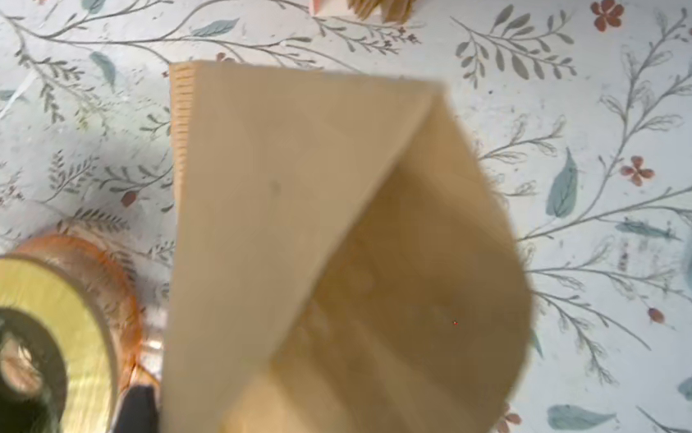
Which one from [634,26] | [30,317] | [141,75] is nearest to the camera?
[30,317]

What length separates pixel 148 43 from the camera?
312mm

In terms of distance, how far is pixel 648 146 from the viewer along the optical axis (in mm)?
356

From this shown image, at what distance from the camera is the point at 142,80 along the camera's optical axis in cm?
31.4

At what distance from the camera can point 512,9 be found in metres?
0.339

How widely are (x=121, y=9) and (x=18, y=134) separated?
10.0cm

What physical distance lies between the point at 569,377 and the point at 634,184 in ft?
0.331

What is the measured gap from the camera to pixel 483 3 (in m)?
0.337

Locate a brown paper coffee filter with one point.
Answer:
(338, 272)

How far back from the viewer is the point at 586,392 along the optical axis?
1.189 ft

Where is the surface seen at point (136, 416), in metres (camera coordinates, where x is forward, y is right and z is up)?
(0.085, -0.032, -0.029)

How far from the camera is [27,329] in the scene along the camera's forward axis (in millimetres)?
219

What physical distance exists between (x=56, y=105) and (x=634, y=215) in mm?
327

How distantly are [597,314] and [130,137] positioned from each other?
26.7 centimetres

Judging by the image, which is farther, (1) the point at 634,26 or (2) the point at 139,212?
(1) the point at 634,26

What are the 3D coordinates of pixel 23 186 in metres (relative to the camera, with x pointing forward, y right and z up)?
(0.309, -0.198, 0.012)

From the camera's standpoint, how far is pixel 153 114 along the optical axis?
1.039 feet

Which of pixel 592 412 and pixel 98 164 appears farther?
pixel 592 412
